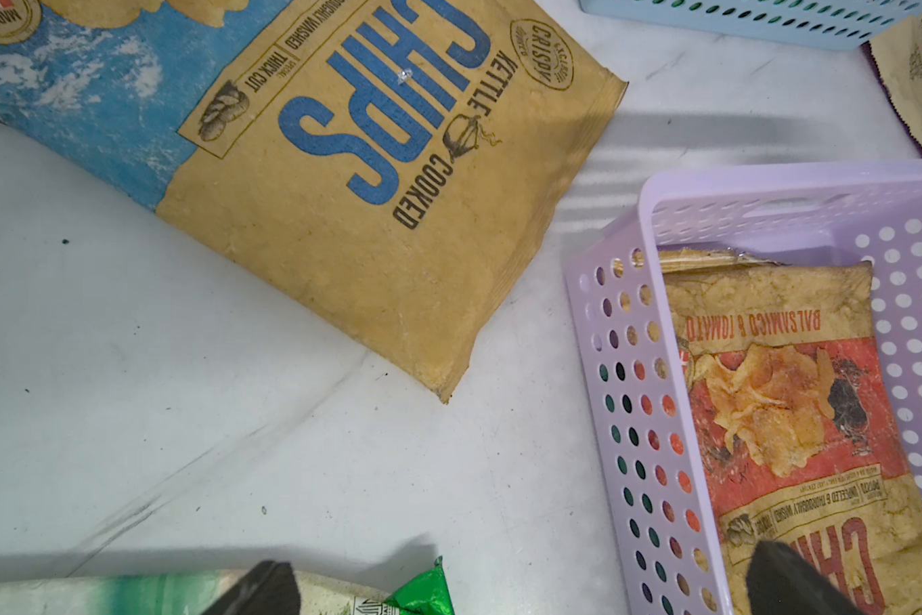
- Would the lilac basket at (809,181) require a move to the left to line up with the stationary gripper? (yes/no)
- yes
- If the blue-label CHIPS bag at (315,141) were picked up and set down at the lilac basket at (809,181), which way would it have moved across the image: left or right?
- right
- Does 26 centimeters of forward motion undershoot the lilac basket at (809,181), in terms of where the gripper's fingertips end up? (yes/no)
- no
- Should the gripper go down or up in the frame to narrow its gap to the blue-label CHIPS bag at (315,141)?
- up
